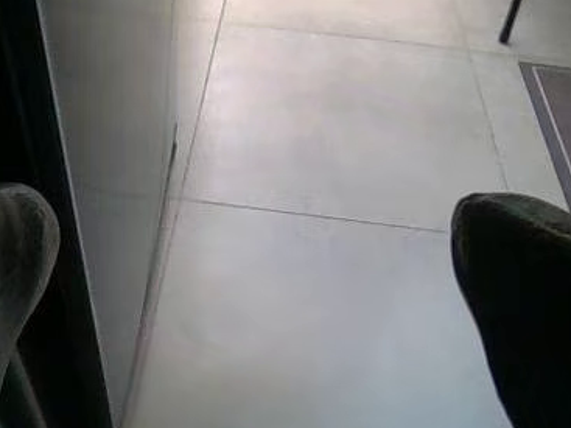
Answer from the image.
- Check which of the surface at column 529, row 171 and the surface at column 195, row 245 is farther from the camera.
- The surface at column 529, row 171.
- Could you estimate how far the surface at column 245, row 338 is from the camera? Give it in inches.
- 38.8 in.
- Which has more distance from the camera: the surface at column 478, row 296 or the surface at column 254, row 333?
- The surface at column 254, row 333.
